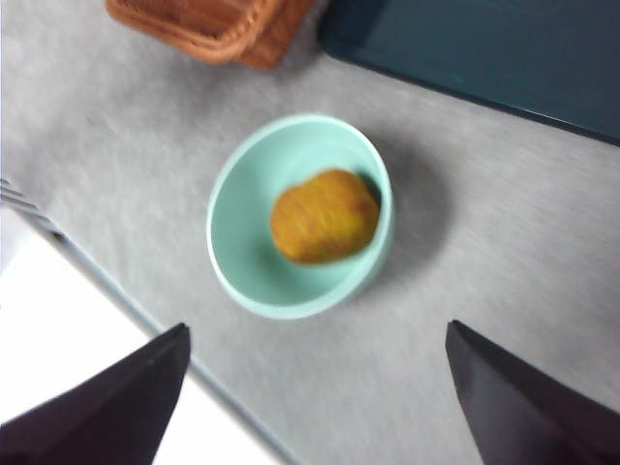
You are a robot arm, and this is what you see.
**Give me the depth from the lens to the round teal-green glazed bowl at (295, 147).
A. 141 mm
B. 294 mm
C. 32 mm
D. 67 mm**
B

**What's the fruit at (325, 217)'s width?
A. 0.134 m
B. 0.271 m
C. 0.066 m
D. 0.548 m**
C

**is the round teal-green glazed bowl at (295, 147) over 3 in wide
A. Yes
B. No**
A

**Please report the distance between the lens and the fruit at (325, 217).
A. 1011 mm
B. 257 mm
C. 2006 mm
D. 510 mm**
B

